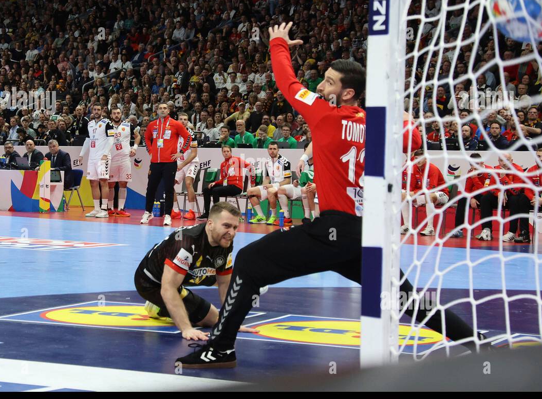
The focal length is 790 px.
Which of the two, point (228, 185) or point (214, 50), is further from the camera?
point (214, 50)

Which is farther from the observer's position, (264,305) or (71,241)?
(71,241)

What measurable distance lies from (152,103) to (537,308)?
15.8 metres

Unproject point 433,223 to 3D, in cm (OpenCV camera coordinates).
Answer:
(281, 41, 1379)

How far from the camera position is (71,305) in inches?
247

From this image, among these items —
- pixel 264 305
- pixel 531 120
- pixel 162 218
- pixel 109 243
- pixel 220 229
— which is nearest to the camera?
pixel 220 229

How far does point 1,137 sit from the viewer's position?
21.0 m

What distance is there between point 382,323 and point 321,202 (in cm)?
104

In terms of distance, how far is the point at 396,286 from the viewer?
3.32 metres

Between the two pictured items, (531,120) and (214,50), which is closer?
(531,120)

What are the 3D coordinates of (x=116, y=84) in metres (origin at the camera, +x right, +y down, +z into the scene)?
(-4.57, -3.41, 23.37)

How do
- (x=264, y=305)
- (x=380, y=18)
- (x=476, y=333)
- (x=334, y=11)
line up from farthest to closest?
(x=334, y=11) > (x=264, y=305) > (x=476, y=333) > (x=380, y=18)

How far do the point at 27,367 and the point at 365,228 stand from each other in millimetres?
2011

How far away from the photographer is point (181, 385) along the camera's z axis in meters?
3.77

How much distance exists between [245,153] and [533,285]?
8.60 m

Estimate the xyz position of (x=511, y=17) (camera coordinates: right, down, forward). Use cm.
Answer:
(105, -80, 348)

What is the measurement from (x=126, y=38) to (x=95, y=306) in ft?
68.6

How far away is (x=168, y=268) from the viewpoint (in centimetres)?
511

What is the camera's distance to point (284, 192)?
4.29m

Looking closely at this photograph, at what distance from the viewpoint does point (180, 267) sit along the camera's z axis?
5084 millimetres

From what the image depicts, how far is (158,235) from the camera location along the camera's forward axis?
12585 millimetres

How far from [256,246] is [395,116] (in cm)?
114

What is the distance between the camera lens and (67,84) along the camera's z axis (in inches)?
986
